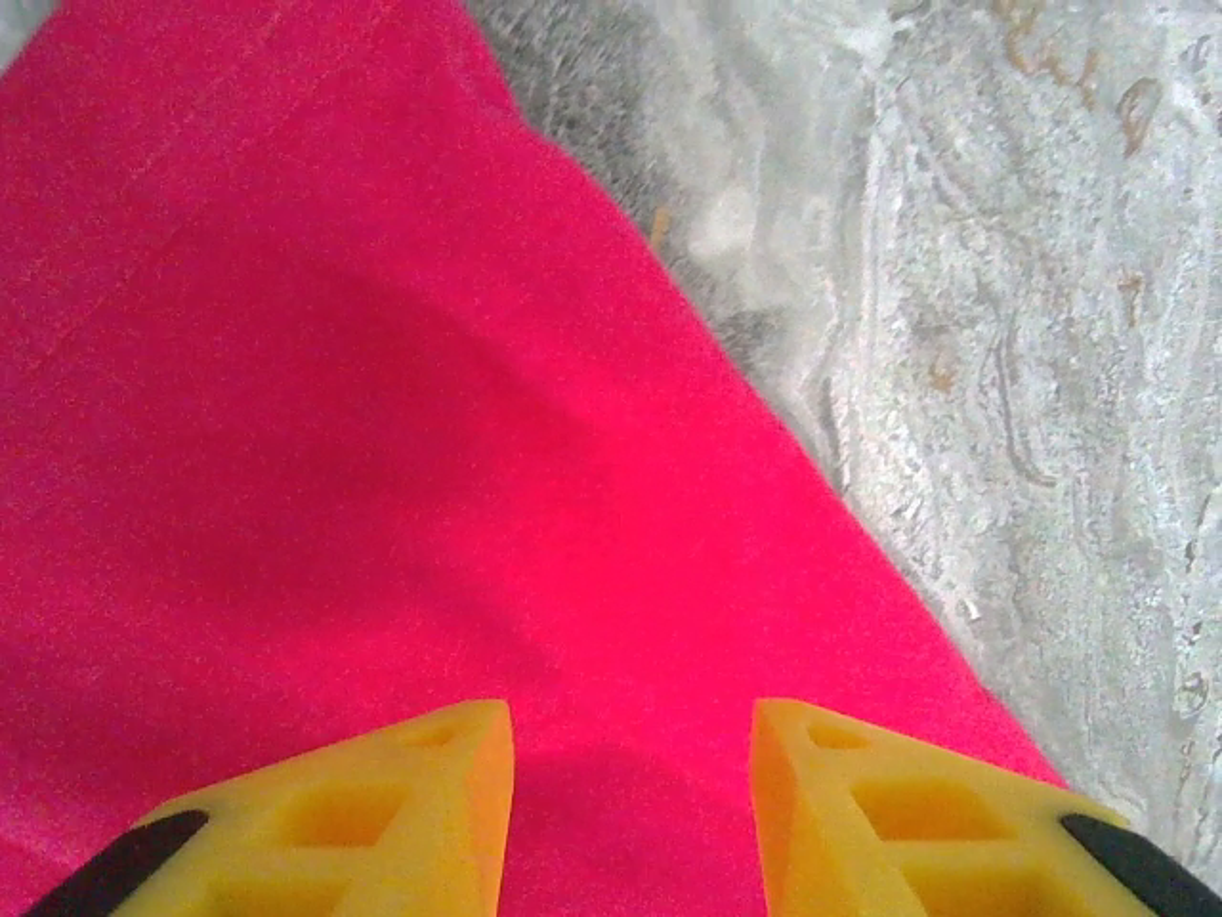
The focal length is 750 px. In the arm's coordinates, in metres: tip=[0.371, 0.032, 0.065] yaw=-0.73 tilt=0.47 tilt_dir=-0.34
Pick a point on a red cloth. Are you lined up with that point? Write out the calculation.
Red cloth: at (379, 440)
Where the gripper would land: (520, 594)
Error right in the image ≈ -0.022 m
Error up in the image ≈ 0.030 m
Image right, in the arm's axes = (cos(yaw), sin(yaw)) = (cos(-0.73), sin(-0.73)) = (0.745, -0.667)
Image up, in the arm's axes = (-sin(yaw), cos(yaw)) = (0.667, 0.745)
Move = error right · image right + error up · image up = -0.022 · (0.745, -0.667) + 0.030 · (0.667, 0.745) = (0.004, 0.037) m
New position = tip + move = (0.371, 0.032) + (0.004, 0.037) = (0.375, 0.069) m
Distance to move = √(0.004² + 0.037²) = 0.037 m
Lined up (within 0.02 m)? 0.037 ≥ 0.02, so no
